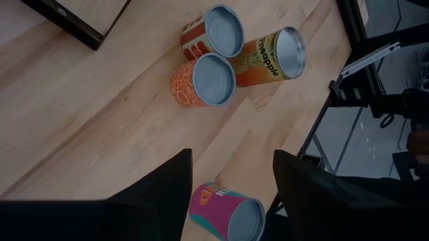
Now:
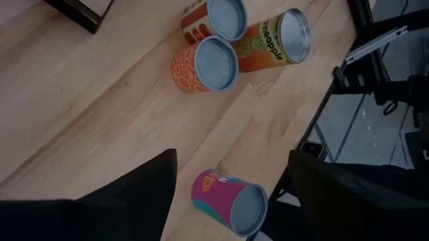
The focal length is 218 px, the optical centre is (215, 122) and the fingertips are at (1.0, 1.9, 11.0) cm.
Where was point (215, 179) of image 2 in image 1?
[213, 193]
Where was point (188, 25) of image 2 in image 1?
[187, 42]
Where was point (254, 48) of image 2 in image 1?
[251, 64]
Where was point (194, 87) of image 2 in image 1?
[192, 102]
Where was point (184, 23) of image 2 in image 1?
[183, 40]
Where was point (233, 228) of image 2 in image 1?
out of view
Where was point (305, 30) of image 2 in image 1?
[301, 47]
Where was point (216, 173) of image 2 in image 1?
[214, 187]
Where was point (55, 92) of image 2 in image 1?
[55, 106]
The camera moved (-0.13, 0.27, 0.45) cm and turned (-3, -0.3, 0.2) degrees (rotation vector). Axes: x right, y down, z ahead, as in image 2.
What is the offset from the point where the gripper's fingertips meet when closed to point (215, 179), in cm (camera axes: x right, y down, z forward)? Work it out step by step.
Same point in image 1: (213, 193)
Lens distortion: small
Corrected for the turn = (213, 193) rotated by (3, 0.3, -0.2) degrees = (214, 181)
Disparity in y = 181 − 179 = 2 px, too small to triangulate
Depth by eye ≈ 29.0 cm
Right of the camera ≈ -0.1 cm
Down from the camera ≈ 7.7 cm
From the fingertips = (right, down, depth) − fingertips = (-0.1, 7.7, 29.0) − (1.0, 1.9, 11.0) = (-1.1, 5.8, 18.0) cm
Between the fingers? no
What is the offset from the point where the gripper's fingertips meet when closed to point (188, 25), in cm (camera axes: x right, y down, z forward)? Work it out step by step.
Same point in image 1: (187, 42)
Lens distortion: small
Corrected for the turn = (187, 42) rotated by (3, 0.3, -0.2) degrees = (187, 29)
Disparity in y = 29 − 25 = 4 px, too small to triangulate
Depth by eye ≈ 27.3 cm
Right of the camera ≈ -3.4 cm
Down from the camera ≈ -12.3 cm
From the fingertips = (right, down, depth) − fingertips = (-3.4, -12.3, 27.3) − (1.0, 1.9, 11.0) = (-4.4, -14.2, 16.3) cm
Between the fingers? no
